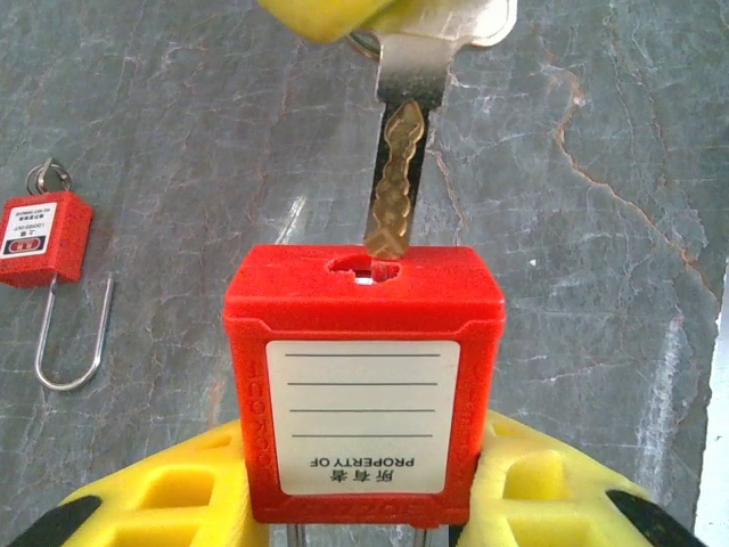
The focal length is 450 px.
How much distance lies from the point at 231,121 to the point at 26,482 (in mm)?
209

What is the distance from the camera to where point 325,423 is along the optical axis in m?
0.067

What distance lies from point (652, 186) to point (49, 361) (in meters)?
0.303

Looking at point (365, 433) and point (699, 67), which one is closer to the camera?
point (365, 433)

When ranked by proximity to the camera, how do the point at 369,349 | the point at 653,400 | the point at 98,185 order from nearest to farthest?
the point at 369,349 → the point at 653,400 → the point at 98,185

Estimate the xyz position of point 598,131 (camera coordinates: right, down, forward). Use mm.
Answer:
(120, -72, 223)

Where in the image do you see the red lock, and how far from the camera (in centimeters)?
(365, 376), 6.4 centimeters

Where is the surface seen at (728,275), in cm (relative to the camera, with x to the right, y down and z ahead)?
(15.5, 0.0, 18.6)

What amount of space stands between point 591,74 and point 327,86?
0.145 m

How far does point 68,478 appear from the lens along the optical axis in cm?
19.7

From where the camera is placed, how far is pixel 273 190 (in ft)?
0.788

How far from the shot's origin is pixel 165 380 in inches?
8.20

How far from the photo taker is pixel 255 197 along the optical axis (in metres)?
0.240

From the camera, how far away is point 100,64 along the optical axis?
11.99 inches

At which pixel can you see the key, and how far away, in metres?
(393,194), 0.067 metres

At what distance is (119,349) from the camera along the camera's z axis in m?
0.218

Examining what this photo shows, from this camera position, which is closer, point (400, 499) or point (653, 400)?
point (400, 499)

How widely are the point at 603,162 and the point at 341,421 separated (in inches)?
8.13

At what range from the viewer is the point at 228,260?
8.97 inches
